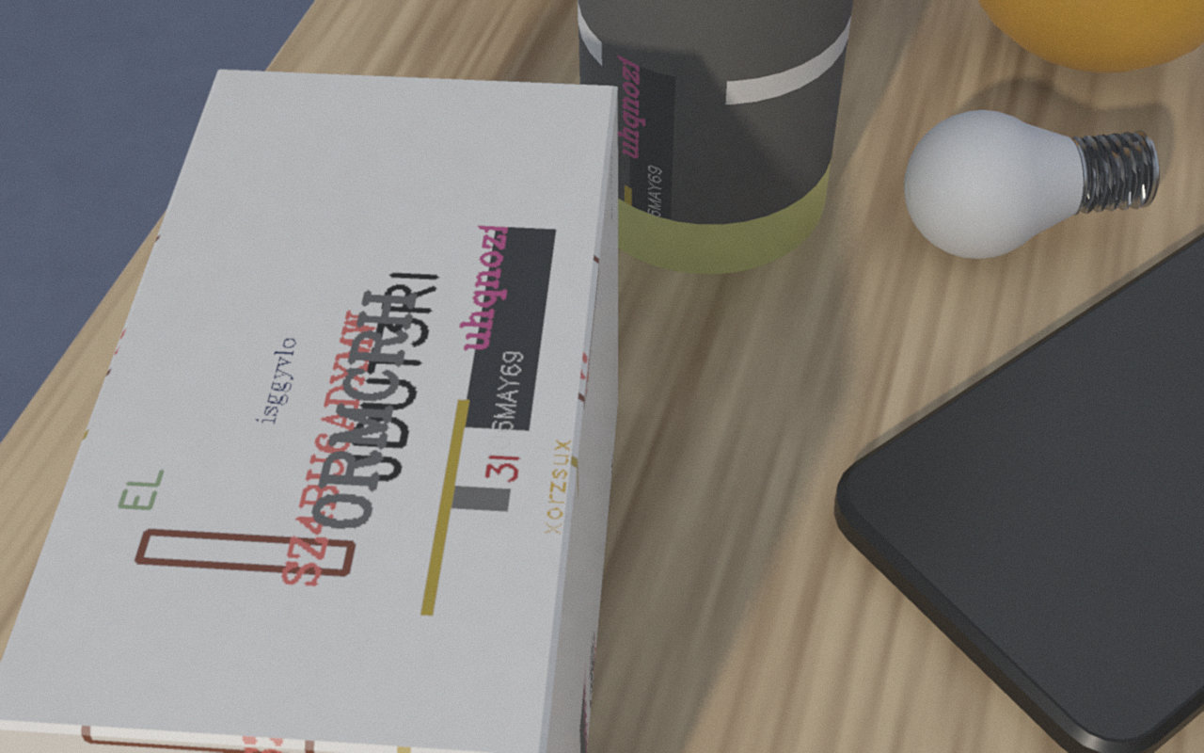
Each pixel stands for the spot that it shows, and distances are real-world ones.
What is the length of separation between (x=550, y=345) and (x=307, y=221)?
0.044 meters

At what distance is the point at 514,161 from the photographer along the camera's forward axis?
0.239 meters

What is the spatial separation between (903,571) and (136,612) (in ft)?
0.471

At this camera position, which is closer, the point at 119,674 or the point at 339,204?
the point at 119,674

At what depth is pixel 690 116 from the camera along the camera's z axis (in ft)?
0.996

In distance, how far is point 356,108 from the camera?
9.75 inches

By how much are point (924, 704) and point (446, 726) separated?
11.9 centimetres

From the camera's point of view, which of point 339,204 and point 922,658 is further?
point 922,658

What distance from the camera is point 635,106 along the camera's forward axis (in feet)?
1.010

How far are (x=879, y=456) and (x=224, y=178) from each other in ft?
0.434

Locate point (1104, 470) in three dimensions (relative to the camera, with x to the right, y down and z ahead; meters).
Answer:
(0.094, 0.018, 0.292)

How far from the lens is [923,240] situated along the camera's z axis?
13.50 inches

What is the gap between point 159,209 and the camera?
1545 millimetres

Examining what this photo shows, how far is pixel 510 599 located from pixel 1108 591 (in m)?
0.133

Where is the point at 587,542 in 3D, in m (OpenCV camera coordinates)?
(-0.002, 0.025, 0.234)

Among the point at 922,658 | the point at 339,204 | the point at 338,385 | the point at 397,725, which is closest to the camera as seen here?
the point at 397,725

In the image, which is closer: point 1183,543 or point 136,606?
point 136,606

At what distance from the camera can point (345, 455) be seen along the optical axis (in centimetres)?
20.3

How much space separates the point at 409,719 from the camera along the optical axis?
17.8cm

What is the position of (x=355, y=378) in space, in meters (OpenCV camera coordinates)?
(-0.034, 0.000, 0.211)

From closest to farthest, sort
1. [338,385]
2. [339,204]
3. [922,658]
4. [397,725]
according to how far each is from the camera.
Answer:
1. [397,725]
2. [338,385]
3. [339,204]
4. [922,658]

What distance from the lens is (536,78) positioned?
0.380m
